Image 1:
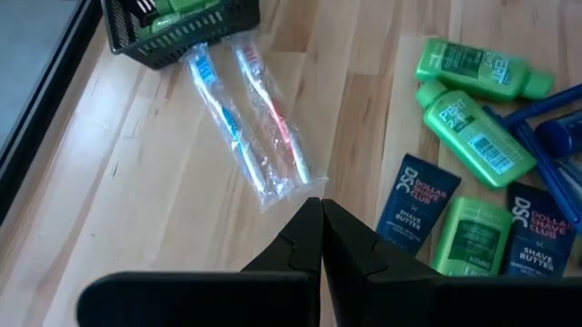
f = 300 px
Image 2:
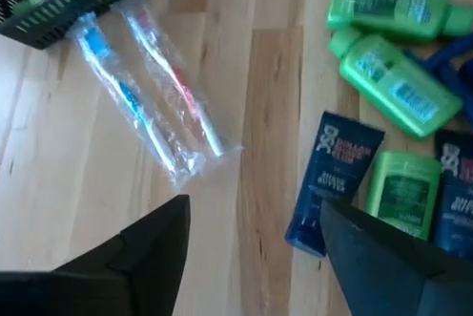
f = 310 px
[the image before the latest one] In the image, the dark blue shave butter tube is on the right.
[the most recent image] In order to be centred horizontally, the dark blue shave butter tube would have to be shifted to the left.
